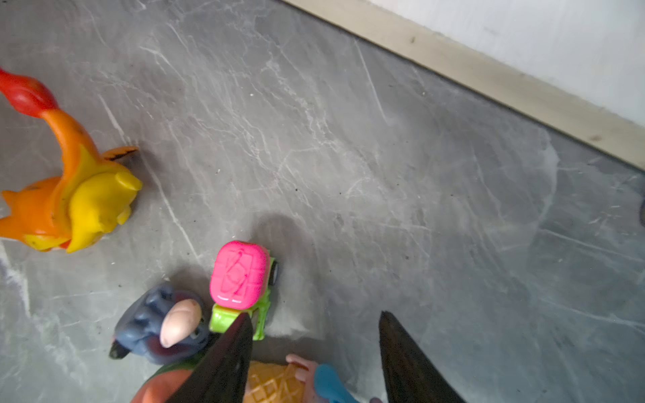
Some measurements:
Prompt: Could you check if the cone toy at (x=275, y=383) is closer to the camera than 6 cm? Yes or no?
Response: No.

Prompt: Which one is farther, camera-wise: point (x=526, y=28) or point (x=78, y=97)?
Response: point (x=78, y=97)

Prompt: Between the pink-topped block at (x=239, y=276) and point (x=351, y=107), which is further from where the shot was taken?
Response: point (x=351, y=107)

Prompt: Distance from camera: which is greater, point (x=384, y=65) or point (x=243, y=294)?
Response: point (x=384, y=65)

Prompt: Along the viewing direction, how far away is point (x=264, y=49) in cm? Digits only.
Response: 15.5

Prompt: What's the distance from my viewpoint to point (x=474, y=251) in cm? Digits only.
Response: 14.0

